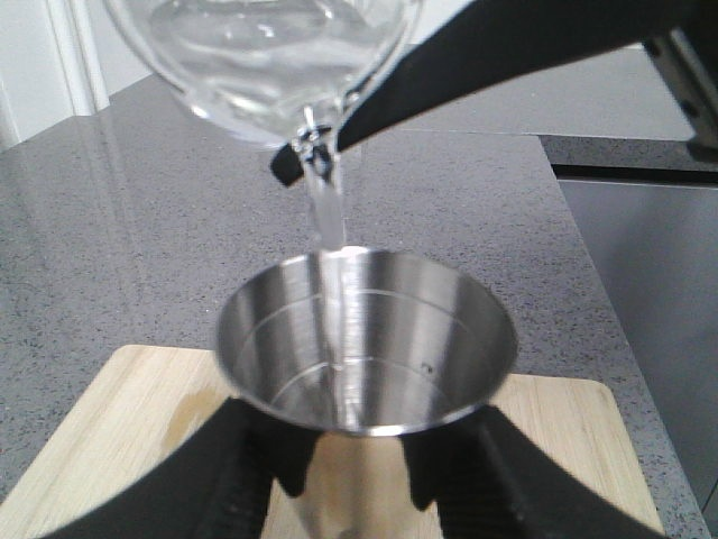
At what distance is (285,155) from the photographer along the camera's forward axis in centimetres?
10.0

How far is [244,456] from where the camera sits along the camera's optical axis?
0.080 metres

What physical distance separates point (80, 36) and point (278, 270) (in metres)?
0.798

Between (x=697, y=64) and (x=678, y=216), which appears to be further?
(x=678, y=216)

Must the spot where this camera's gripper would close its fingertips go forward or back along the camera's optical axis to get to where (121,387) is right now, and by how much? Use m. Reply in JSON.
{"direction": "forward", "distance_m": 0.181}

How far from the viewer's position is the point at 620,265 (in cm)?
77.1

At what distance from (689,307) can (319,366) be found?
822 mm

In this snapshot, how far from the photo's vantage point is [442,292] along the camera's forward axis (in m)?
0.102

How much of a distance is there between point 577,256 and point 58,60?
681 mm

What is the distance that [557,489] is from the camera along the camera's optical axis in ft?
0.238

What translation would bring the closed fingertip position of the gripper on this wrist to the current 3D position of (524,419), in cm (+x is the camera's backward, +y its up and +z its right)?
(-16.4, -5.4, 8.3)

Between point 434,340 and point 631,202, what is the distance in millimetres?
714

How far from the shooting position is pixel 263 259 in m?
0.444

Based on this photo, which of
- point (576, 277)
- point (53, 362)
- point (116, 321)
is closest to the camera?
point (53, 362)

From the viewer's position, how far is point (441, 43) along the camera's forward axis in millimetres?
89

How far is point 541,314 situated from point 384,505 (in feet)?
1.060

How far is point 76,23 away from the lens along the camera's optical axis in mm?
743

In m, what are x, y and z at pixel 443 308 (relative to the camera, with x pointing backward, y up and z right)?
(-0.103, -0.011, 0.016)

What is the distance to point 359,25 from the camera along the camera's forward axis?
0.288 ft

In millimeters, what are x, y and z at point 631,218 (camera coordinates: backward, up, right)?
(-738, 38, 359)

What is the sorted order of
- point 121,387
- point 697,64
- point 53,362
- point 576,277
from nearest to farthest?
point 697,64
point 121,387
point 53,362
point 576,277

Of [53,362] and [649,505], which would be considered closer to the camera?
[649,505]

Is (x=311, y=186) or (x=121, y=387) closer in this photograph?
(x=311, y=186)

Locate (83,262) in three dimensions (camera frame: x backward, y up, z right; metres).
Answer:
(-0.441, -0.012, -0.218)

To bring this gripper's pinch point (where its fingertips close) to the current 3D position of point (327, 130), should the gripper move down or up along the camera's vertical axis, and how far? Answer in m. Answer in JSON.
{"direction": "up", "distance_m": 0.052}

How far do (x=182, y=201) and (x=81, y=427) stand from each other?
296mm

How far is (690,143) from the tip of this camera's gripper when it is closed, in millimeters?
92
